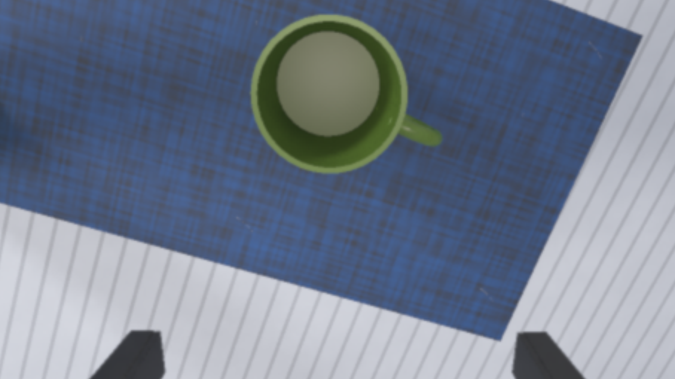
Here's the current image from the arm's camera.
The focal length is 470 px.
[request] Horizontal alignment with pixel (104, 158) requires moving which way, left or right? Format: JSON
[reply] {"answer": "left"}
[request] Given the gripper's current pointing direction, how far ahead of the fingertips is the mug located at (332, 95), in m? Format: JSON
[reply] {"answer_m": 0.249}
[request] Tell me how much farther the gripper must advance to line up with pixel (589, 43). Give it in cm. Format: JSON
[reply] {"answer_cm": 26.1}
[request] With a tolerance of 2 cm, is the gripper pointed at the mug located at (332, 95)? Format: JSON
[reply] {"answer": false}
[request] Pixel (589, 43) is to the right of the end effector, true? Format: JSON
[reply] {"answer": true}
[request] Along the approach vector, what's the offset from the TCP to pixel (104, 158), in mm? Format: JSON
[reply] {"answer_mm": 246}
